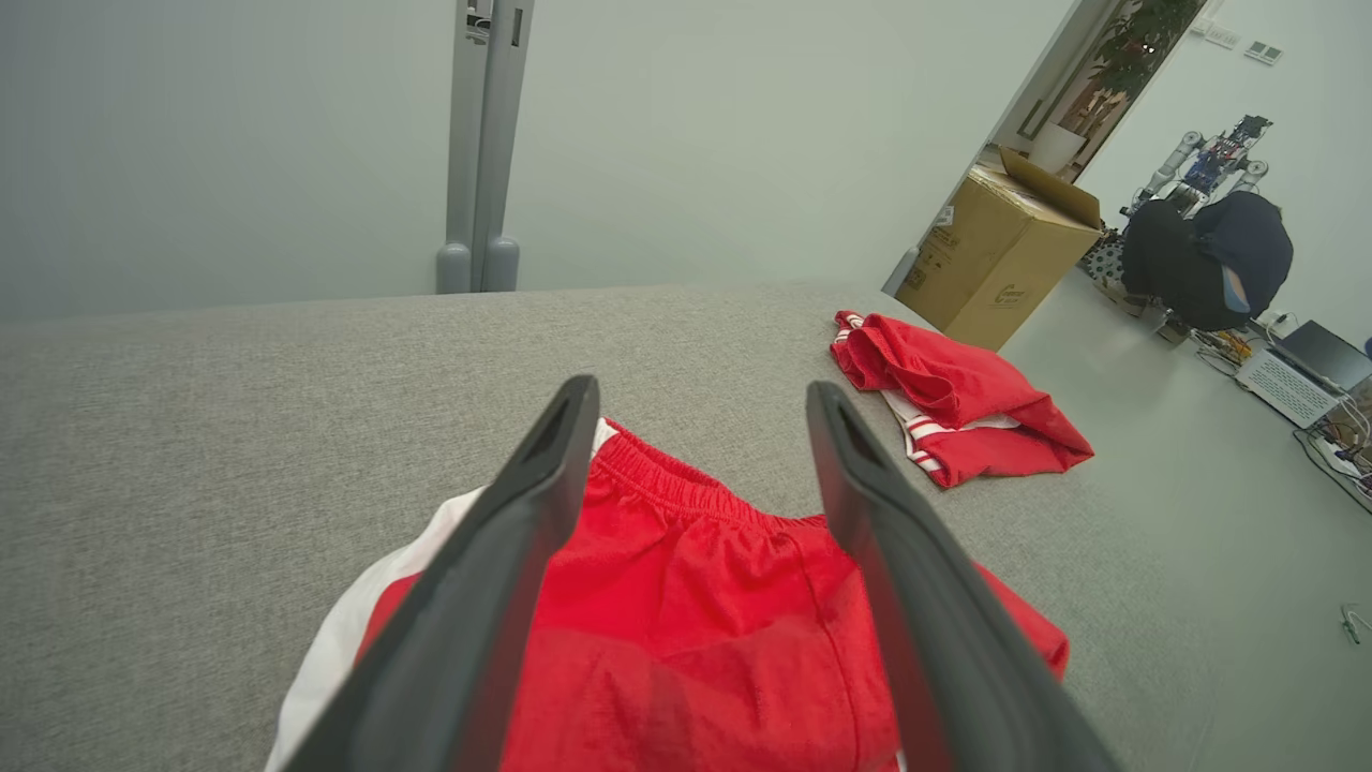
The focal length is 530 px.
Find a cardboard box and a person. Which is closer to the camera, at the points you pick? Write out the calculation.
Cardboard box: pixel (997, 264), depth ≈ 97.9 cm
Person: pixel (1206, 264), depth ≈ 173.6 cm
Depths: 97.9 < 173.6
Closer: cardboard box
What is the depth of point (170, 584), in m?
0.163
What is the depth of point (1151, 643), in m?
0.307
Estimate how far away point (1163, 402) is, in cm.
153.0
